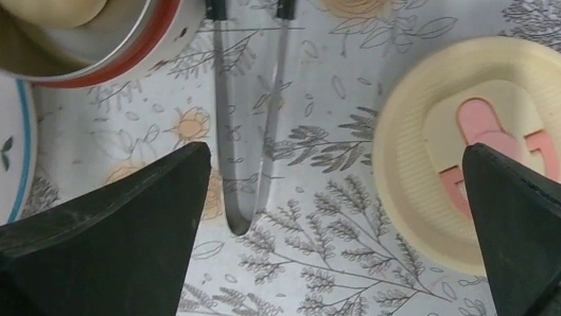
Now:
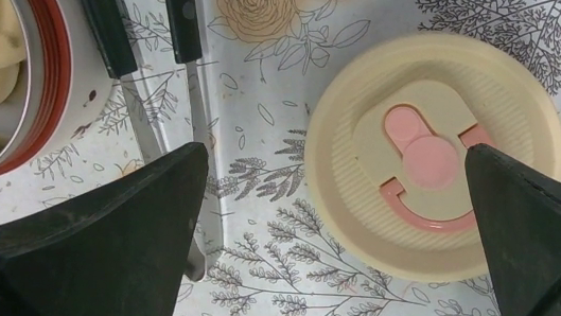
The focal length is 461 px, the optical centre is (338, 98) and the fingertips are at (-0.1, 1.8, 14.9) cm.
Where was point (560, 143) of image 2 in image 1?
out of view
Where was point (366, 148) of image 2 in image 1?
[436, 133]
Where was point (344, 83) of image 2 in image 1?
[426, 69]
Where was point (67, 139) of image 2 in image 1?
[145, 70]
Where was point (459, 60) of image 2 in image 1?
[539, 68]
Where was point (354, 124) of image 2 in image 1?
[428, 108]
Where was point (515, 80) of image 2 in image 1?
out of view
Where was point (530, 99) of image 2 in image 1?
out of view
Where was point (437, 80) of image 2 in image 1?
[514, 82]
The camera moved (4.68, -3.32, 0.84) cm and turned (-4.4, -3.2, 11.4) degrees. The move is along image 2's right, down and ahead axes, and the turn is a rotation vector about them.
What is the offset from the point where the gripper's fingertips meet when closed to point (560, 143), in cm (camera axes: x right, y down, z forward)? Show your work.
In image 1: out of view, so can't triangulate
Estimated depth ~ 19.6 cm
Right of the camera = (x - centre x) * depth / focal length = (560 - 338) * 19.6 / 461 = 9.4 cm
Down from the camera = (y - centre y) * depth / focal length = (143 - 98) * 19.6 / 461 = 1.9 cm
Offset = (right, down, depth) - fingertips = (9.4, 1.9, 19.6) - (-0.1, 1.8, 14.9) = (9.5, 0.1, 4.7) cm
Would closing now pinch that exact spot? no
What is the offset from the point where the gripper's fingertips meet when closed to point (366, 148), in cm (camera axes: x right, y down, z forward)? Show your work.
In image 1: (436, 133)
Lens distortion: small
With the camera's turn undone = (436, 133) rotated by (4.4, 3.2, -11.4) degrees = (465, 75)
Parallax in x = 465 - 366 = 99 px
Pixels from centre = 465 - 338 = 127 px
Depth = (focal length * move right - pixels from centre * move ahead) / parallax = (461 * 4.68 - 127 * 0.84) / 99 = (2157.48 - 106.68) / 99 = 2050.8 / 99 = 20.7 cm
Right of the camera = (x - centre x) * depth / focal length = (366 - 338) * 20.7 / 461 = 1.3 cm
Down from the camera = (y - centre y) * depth / focal length = (148 - 98) * 20.7 / 461 = 2.2 cm
Offset = (right, down, depth) - fingertips = (1.3, 2.2, 20.7) - (-0.1, 1.8, 14.9) = (1.4, 0.4, 5.8) cm
Would closing now pinch that exact spot? no
